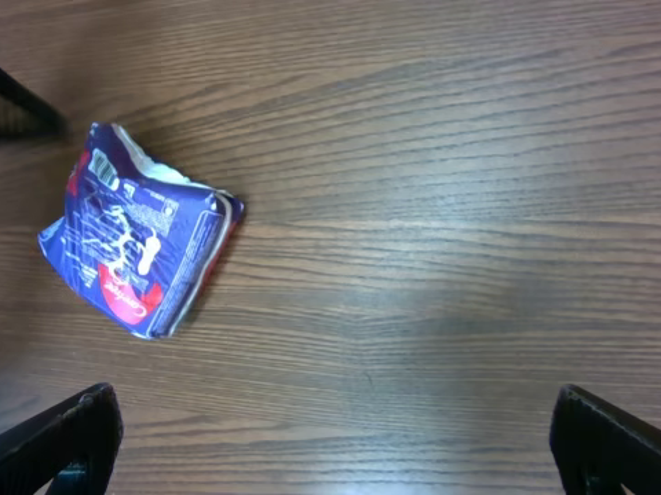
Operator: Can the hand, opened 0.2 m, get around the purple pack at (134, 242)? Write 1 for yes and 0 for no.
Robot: 1
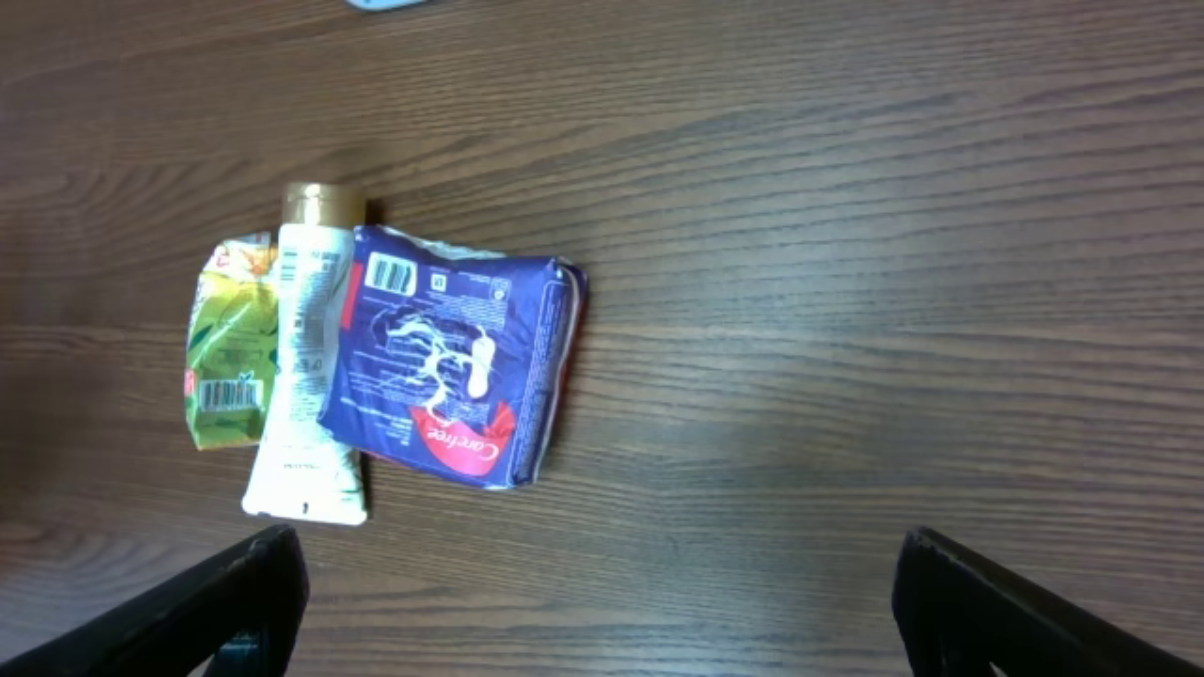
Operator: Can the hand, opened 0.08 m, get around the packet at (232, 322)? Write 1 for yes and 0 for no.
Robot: 1
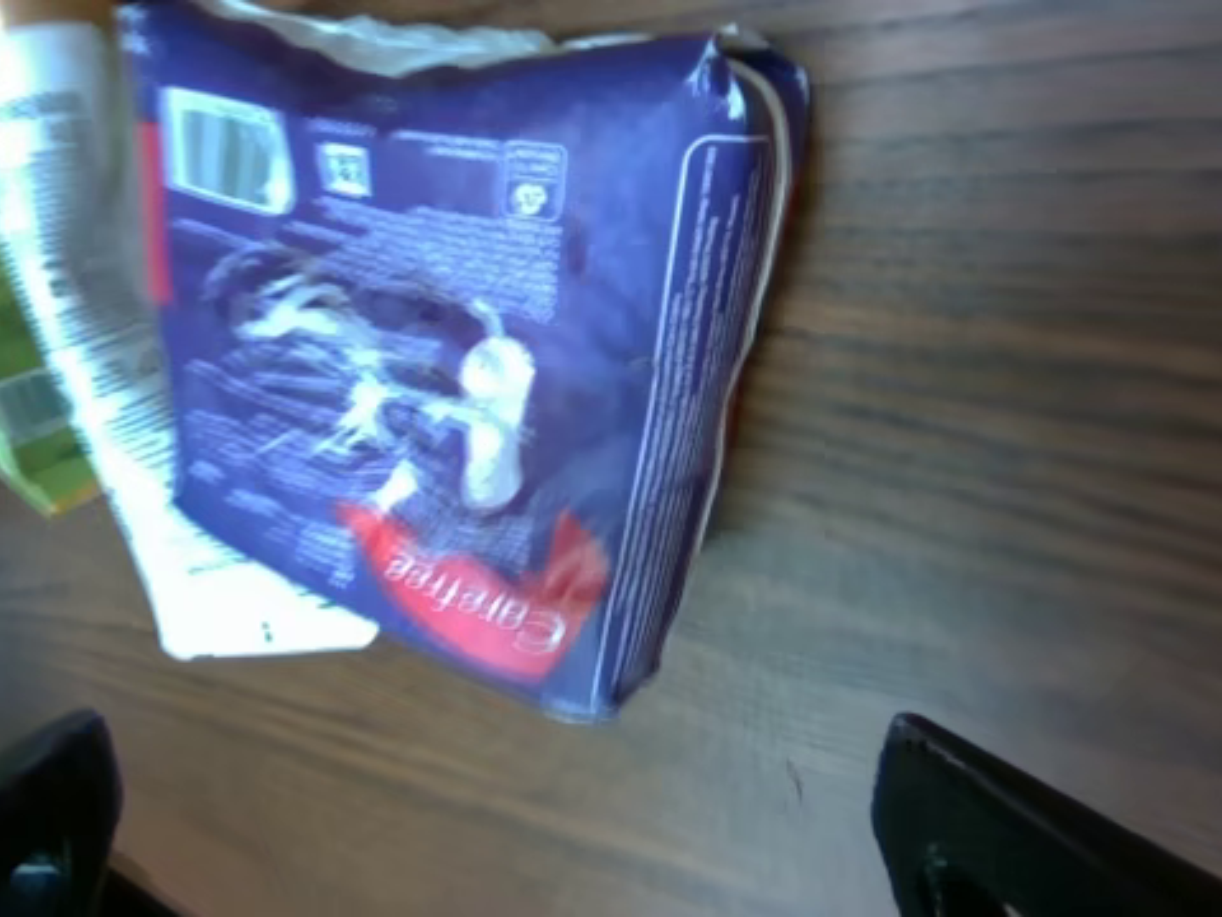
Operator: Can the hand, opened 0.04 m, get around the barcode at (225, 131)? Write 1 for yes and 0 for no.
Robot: 1
